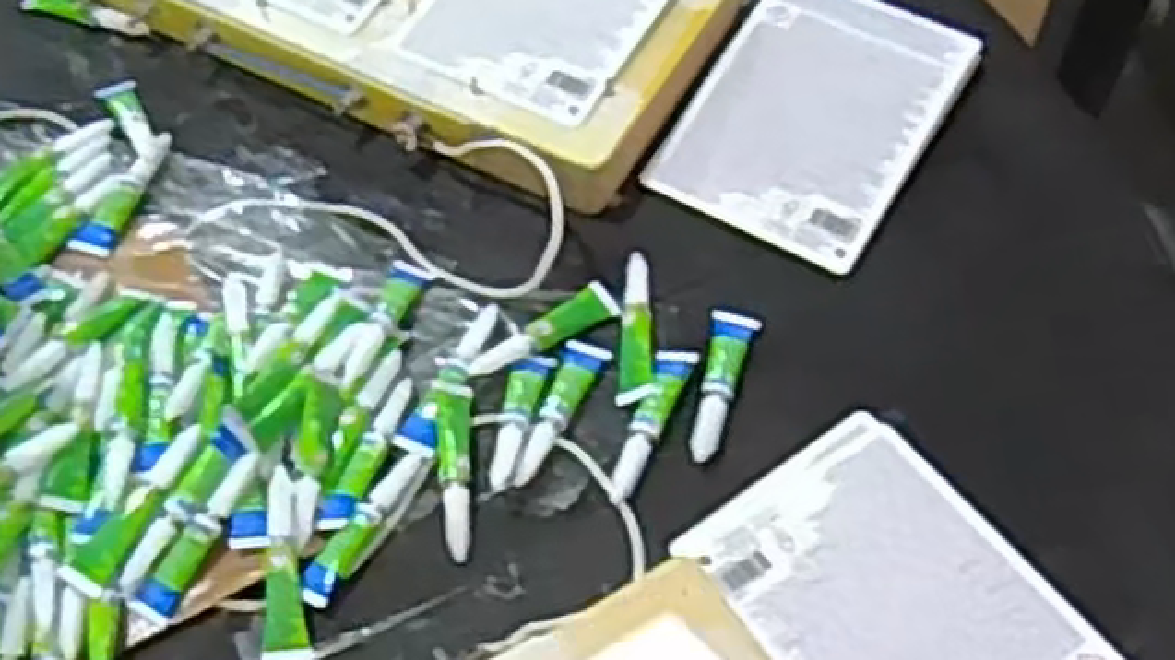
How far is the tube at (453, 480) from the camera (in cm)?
62.0
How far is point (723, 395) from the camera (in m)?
0.635
